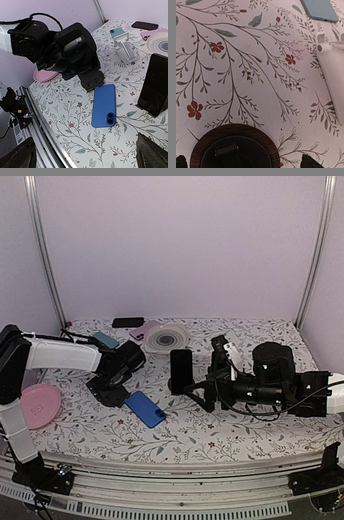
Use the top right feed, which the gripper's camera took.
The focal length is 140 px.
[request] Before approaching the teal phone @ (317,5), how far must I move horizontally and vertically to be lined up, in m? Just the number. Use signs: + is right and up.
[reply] (+0.125, +0.137)
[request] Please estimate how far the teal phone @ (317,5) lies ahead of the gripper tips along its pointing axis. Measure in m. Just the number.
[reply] 0.179
